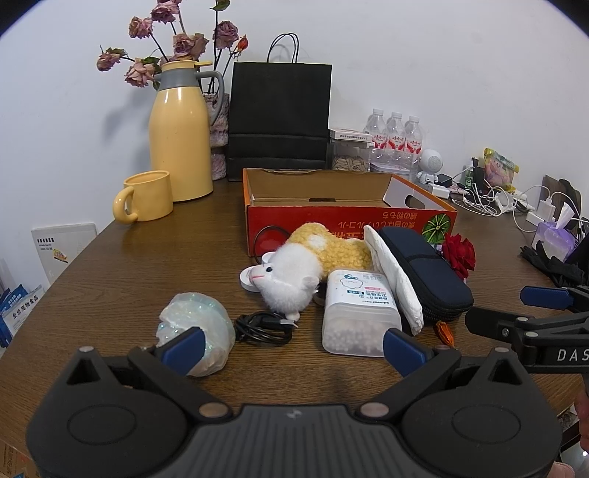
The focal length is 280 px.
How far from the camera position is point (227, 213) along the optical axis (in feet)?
1.623

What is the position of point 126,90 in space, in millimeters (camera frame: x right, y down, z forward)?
(-528, -551, 608)

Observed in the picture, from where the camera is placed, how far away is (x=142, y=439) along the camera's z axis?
4.4cm

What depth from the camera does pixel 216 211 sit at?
506 millimetres

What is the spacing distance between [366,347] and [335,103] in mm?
709

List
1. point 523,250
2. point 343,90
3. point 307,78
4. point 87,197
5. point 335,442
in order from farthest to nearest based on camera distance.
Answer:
point 87,197 → point 343,90 → point 307,78 → point 523,250 → point 335,442

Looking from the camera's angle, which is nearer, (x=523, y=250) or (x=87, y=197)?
(x=523, y=250)

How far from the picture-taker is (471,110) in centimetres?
67.5

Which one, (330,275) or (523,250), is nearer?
(330,275)

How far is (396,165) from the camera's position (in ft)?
2.387

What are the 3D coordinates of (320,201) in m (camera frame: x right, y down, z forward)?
(0.057, -0.137, 0.573)

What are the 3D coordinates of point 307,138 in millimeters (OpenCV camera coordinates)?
(33, -323, 644)

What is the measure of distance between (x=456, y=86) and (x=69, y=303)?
3.604 feet

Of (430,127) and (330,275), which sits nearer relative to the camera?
(330,275)

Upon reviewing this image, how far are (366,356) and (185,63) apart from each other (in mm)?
609

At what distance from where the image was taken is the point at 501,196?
0.682 m

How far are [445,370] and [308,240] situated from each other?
223 mm

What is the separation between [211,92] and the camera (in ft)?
1.898

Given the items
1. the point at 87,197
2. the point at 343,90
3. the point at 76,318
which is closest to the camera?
the point at 76,318

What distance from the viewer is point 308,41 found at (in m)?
0.584

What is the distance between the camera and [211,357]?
17.8 cm

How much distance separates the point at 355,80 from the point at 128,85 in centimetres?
69.8

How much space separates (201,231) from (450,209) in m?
0.410
